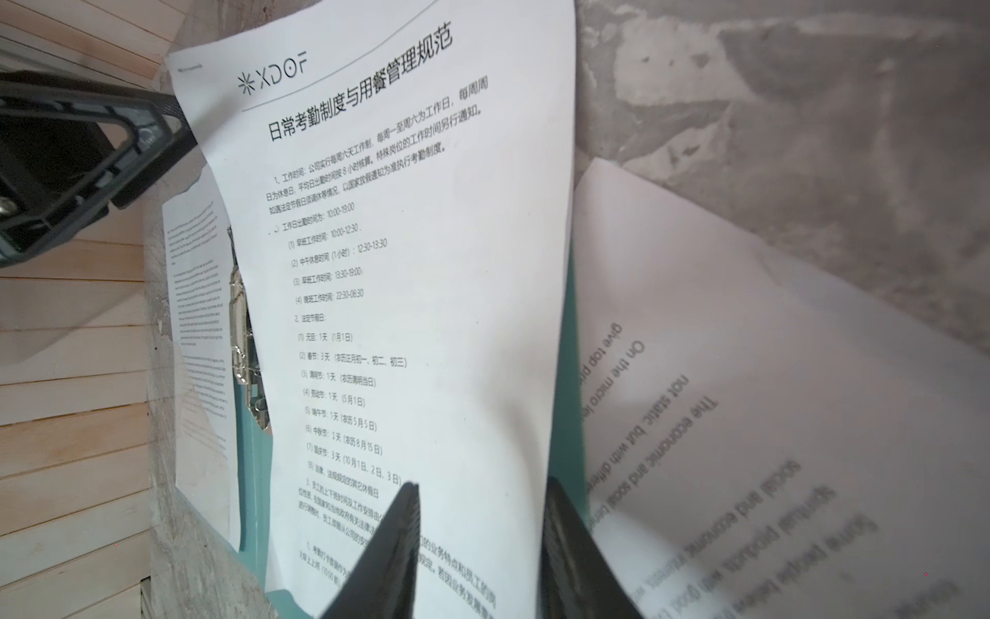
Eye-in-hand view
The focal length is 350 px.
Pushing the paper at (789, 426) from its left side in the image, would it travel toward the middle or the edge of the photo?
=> the edge
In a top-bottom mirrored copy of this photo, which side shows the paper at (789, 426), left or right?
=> right
